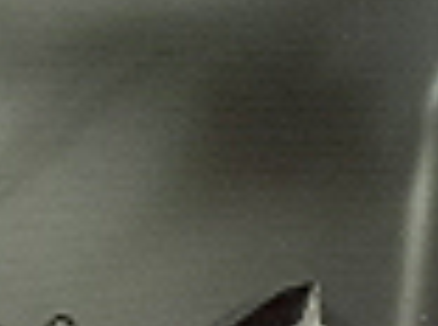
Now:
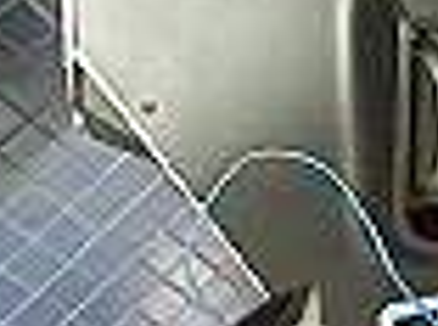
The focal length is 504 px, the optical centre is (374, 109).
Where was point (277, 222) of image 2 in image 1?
out of view
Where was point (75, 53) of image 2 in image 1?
out of view
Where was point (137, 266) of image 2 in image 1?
out of view
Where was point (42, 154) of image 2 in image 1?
out of view
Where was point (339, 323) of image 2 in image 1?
out of view
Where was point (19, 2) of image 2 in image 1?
out of view
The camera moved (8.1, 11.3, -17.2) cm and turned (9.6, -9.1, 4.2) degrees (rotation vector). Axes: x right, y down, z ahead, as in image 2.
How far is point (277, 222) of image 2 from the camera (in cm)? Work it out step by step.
Same point in image 1: out of view, so can't triangulate
Depth ≈ 38.4 cm
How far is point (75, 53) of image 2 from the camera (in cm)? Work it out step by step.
Same point in image 1: out of view, so can't triangulate
Depth ≈ 32.7 cm
